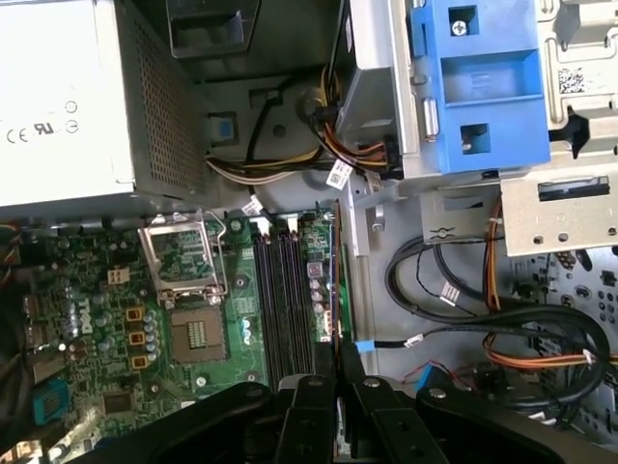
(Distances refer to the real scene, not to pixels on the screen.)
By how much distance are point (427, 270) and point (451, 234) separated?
2.55 inches

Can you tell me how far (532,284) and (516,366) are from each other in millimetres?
77

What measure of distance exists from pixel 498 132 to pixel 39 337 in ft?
1.088

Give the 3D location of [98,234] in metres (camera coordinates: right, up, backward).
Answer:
(-0.162, 0.002, -0.290)

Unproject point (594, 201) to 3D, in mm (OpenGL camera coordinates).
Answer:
(113, 14, -150)

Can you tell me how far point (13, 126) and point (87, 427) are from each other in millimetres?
248

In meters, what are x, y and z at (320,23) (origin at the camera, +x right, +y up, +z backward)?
(0.006, 0.115, -0.205)

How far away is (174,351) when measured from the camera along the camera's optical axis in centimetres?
29.1

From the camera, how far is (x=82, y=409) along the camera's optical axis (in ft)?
0.961

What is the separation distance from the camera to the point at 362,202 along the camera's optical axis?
0.263m

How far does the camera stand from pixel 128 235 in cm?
29.0

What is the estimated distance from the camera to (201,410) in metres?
0.096

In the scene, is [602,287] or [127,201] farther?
[602,287]

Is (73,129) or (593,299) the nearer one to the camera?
(73,129)

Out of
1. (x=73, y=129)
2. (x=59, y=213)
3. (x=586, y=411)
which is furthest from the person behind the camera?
(x=586, y=411)

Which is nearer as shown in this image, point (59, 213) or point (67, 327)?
point (59, 213)

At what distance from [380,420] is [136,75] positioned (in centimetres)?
16.1

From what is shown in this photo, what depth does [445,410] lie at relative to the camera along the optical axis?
3.85 inches

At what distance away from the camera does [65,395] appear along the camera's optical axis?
29.0 centimetres

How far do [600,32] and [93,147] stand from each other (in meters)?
0.202

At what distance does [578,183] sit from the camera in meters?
0.150

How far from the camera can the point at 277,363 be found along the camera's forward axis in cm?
29.1

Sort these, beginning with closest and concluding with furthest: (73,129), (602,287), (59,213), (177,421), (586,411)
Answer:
1. (177,421)
2. (73,129)
3. (59,213)
4. (602,287)
5. (586,411)
